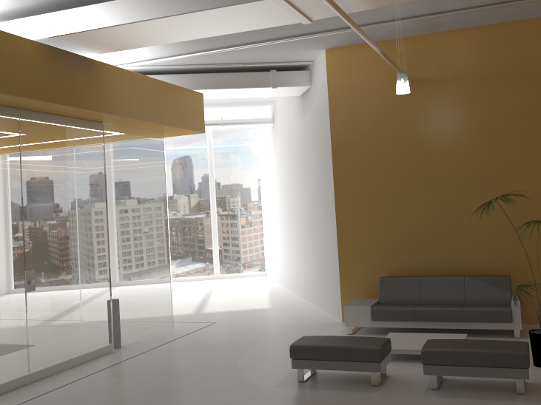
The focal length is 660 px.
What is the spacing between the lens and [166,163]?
60.3ft

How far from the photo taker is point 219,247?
61.0ft

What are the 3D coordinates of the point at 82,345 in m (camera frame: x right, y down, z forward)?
(-2.50, 1.90, 8.72)

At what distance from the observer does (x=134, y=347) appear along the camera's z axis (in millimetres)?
9572

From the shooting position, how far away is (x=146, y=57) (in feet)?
34.8

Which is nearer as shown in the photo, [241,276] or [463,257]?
[463,257]

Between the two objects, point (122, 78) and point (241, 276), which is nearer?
point (122, 78)

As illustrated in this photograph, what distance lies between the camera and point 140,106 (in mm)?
9423

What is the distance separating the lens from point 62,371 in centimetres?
831

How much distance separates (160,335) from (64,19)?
5.23 m

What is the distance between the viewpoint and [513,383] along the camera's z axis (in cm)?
680

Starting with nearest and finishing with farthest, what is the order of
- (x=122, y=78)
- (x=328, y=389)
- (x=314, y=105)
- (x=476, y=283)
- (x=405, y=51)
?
(x=328, y=389) < (x=122, y=78) < (x=476, y=283) < (x=405, y=51) < (x=314, y=105)

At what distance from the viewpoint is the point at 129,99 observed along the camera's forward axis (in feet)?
30.1

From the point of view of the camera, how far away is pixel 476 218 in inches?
396

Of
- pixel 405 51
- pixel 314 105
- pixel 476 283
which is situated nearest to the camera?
pixel 476 283

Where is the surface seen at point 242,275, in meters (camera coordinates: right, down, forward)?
(-0.80, 2.06, 18.64)

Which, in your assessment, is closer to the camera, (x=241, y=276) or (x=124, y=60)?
(x=124, y=60)

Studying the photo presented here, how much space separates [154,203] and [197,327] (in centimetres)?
220

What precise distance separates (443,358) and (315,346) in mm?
1332

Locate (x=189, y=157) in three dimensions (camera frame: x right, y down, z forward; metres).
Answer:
(-2.29, -1.27, 18.50)

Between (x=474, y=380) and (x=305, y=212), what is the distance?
6.52 meters

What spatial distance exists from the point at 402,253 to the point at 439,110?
7.58 ft

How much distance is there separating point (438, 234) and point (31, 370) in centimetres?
615
